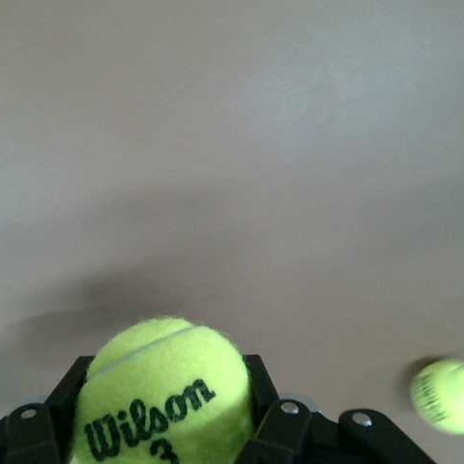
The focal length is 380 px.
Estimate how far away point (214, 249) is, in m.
0.407
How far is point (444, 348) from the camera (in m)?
0.413
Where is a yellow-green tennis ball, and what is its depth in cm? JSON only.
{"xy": [164, 396], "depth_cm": 11.1}
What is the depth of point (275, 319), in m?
0.419
